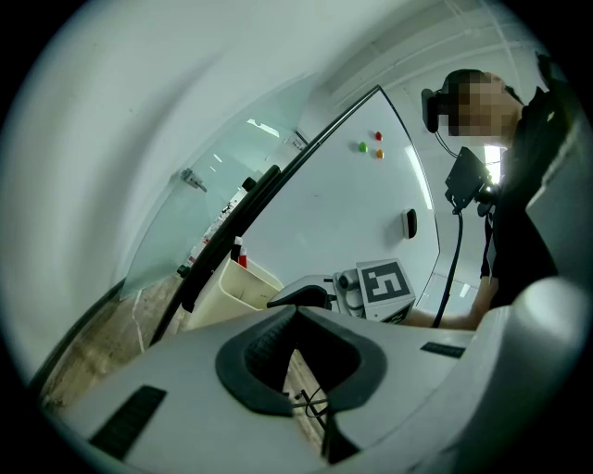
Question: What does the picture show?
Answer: A fisheye view past a gripper's black jaws shows a room with a board on a stand, a cream bin, and a person in dark clothes wearing head-mounted gear.

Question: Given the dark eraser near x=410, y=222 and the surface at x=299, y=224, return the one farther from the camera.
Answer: The dark eraser near x=410, y=222

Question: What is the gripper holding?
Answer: Nothing that can be seen.

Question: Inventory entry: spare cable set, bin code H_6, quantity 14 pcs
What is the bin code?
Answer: The bin code is H_6.

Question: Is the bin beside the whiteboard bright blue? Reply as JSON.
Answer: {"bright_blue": false, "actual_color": "cream"}

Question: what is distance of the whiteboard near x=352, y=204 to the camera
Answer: 33 cm

